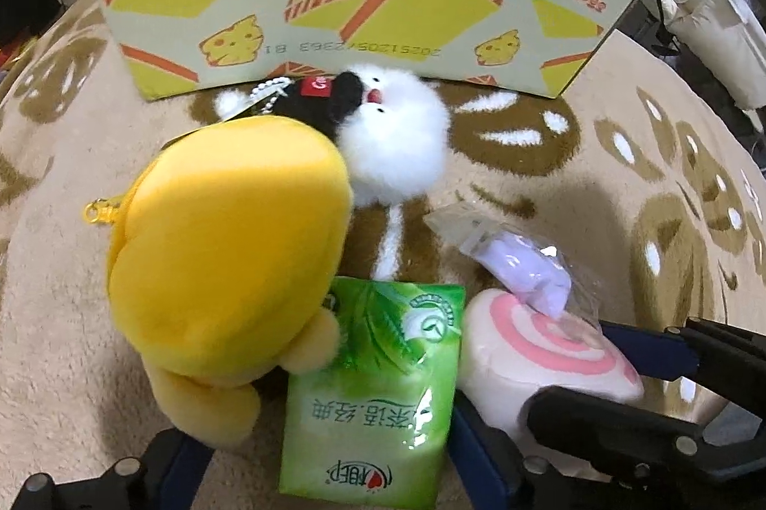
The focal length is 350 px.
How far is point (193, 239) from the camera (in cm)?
8.5
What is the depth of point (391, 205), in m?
0.142
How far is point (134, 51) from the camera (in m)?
0.102
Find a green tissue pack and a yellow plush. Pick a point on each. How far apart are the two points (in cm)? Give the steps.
Green tissue pack: at (372, 393), depth ≈ 9.7 cm
Yellow plush: at (229, 269), depth ≈ 8.1 cm
Offset in the image plane ≈ 5.0 cm
Depth offset = 9.7 - 8.1 = 1.6 cm
Distance = √(offset in the image plane² + depth offset²) = √(5.0² + 1.6²) = 5.2 cm
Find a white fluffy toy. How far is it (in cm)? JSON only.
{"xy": [395, 127], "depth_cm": 10.6}
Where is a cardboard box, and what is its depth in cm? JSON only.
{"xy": [352, 9], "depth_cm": 10.5}
